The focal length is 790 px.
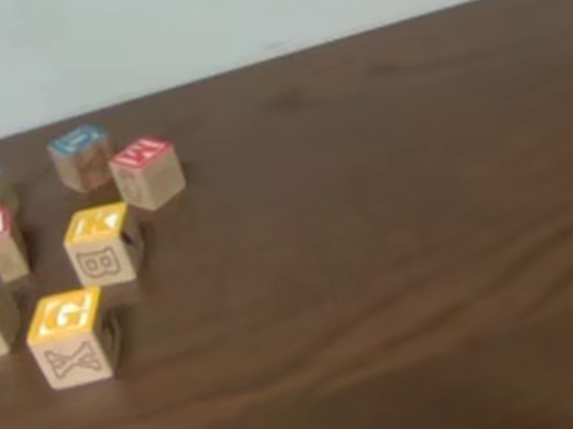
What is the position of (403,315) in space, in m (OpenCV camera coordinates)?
(0.053, 0.045, 0.356)

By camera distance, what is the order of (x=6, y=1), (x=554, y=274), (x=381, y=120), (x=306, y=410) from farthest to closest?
1. (x=6, y=1)
2. (x=381, y=120)
3. (x=554, y=274)
4. (x=306, y=410)

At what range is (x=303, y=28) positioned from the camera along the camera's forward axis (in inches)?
24.27

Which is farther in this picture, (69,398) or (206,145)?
(206,145)

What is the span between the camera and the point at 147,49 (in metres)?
0.602

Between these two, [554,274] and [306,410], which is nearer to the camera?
[306,410]

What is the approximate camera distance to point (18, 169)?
22.16 inches

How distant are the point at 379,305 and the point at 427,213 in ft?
0.237

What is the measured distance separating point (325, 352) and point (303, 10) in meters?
0.340

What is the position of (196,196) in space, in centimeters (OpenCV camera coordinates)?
(-5.3, -1.2, 48.0)

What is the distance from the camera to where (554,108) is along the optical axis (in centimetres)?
47.0

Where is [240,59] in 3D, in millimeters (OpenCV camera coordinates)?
(-36, -122, 620)

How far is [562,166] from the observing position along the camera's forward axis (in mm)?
418

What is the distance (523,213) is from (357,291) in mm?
95

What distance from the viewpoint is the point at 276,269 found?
0.404 metres

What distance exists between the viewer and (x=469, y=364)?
1.060 feet

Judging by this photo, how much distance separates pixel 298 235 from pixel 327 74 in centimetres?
19.6

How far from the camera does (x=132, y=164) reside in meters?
0.464

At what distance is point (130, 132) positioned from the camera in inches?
22.49

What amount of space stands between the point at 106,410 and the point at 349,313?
4.50 inches

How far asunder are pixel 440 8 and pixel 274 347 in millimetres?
377

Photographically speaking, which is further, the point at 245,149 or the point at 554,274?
the point at 245,149

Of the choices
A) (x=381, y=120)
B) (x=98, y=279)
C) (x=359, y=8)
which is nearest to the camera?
(x=98, y=279)
